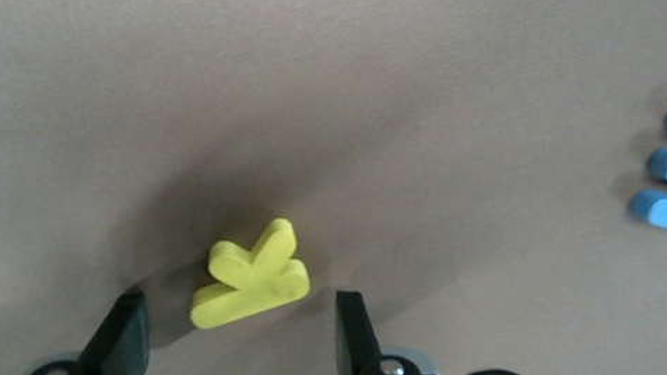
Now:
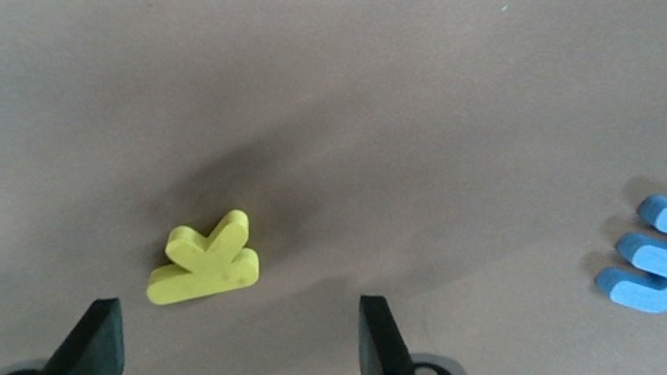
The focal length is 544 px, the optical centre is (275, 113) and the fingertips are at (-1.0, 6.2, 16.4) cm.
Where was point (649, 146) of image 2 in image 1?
out of view
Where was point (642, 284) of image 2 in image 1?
out of view
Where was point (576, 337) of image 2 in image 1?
[618, 275]
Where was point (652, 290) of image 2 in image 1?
out of view
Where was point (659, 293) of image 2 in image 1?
out of view
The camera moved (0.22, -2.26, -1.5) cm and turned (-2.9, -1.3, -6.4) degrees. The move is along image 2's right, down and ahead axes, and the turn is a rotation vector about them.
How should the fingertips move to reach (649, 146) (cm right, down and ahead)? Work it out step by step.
Match in image 1: out of view, so can't triangulate
Depth by eye ≈ 16.0 cm
Right of the camera = (x - centre x) * depth / focal length = (649 - 275) * 16.0 / 544 = 11.0 cm
Down from the camera = (y - centre y) * depth / focal length = (146 - 113) * 16.0 / 544 = 1.0 cm
From the fingertips = (right, down, depth) - fingertips = (11.0, 1.0, 16.0) - (-1.0, 6.2, 16.4) = (12.0, -5.2, -0.4) cm
Between the fingers? no
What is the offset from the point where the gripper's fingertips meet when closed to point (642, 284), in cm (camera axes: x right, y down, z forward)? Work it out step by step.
Match in image 1: out of view, so can't triangulate
Depth by eye ≈ 16.8 cm
Right of the camera ≈ 11.5 cm
Down from the camera ≈ 5.3 cm
From the fingertips = (right, down, depth) - fingertips = (11.5, 5.3, 16.8) - (-1.0, 6.2, 16.4) = (12.5, -0.9, 0.4) cm
Between the fingers? no
